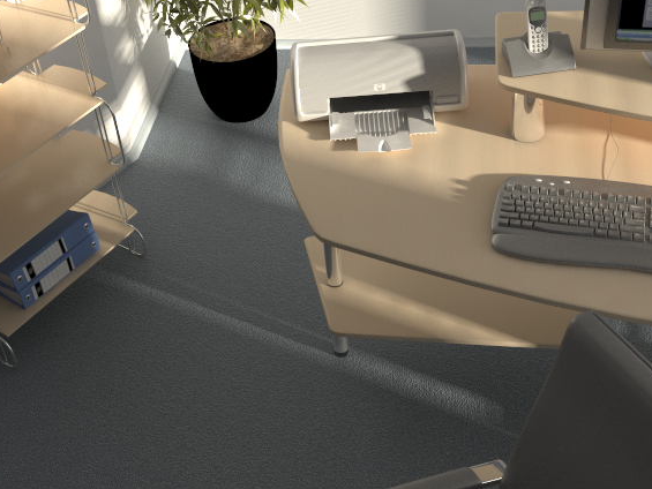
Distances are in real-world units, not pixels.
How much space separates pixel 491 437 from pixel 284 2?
176 cm

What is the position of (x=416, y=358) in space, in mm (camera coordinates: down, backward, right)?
(320, -2958, 252)

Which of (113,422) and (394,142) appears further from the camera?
(113,422)

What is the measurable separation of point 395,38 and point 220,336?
105 cm

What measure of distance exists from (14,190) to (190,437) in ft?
3.05

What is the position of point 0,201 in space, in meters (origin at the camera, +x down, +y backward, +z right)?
(-0.13, -3.01, -0.98)

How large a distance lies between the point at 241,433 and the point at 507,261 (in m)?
0.99

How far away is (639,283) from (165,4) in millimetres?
2100

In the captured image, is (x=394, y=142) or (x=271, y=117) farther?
(x=271, y=117)

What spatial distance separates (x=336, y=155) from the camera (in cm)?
248

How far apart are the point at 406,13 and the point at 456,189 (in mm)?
1965

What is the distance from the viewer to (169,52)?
421cm

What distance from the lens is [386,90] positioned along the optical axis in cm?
253

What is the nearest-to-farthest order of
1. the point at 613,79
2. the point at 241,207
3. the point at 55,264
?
the point at 613,79, the point at 55,264, the point at 241,207

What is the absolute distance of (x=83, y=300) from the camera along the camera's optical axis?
322cm

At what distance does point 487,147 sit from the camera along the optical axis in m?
2.46

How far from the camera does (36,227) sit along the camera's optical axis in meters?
2.90

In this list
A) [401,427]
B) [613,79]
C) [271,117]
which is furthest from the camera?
[271,117]

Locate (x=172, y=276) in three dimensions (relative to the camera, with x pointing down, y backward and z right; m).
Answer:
(0.10, -3.28, -0.49)

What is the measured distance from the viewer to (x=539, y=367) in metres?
2.91

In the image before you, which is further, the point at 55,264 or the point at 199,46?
the point at 199,46

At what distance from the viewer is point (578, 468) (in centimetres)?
162

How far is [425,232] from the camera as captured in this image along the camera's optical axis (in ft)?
7.39
